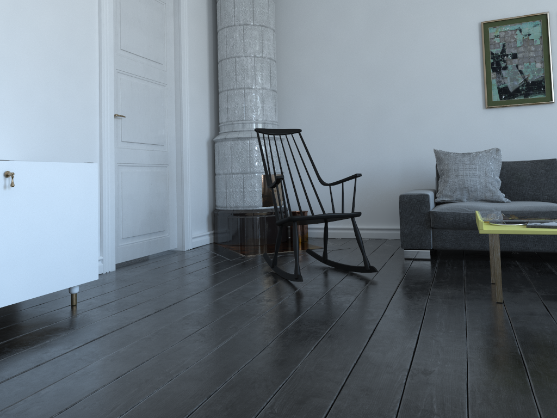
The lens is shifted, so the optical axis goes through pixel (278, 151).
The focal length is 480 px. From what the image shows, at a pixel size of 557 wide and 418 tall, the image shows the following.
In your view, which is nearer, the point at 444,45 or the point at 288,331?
the point at 288,331

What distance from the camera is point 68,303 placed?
2497 millimetres

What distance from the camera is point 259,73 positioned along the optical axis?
4.69 meters

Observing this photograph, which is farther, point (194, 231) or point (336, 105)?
point (336, 105)

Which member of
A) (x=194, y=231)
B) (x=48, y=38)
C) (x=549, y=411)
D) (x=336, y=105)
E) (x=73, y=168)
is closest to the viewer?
(x=549, y=411)

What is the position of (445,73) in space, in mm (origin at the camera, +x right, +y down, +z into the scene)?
(1600, -747, 4582)

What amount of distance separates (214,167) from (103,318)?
2780 millimetres

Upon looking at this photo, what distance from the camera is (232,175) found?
15.1 feet

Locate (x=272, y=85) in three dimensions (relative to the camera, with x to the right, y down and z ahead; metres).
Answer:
(-0.06, -0.67, 4.80)

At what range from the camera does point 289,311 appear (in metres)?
2.24

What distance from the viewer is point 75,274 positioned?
7.79 ft

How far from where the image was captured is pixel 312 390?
140cm

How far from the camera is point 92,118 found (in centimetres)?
332

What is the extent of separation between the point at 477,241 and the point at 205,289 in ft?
6.29

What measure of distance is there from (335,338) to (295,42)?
12.5 feet

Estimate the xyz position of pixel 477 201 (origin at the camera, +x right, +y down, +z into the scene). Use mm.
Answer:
(1574, 390, 3793)

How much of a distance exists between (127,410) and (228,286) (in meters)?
1.50

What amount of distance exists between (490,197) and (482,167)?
0.25 metres

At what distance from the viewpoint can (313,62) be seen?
506 centimetres

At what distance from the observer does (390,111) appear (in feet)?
15.6

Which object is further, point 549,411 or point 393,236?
point 393,236

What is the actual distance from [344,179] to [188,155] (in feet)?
5.74

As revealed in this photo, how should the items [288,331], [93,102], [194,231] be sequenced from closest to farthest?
1. [288,331]
2. [93,102]
3. [194,231]
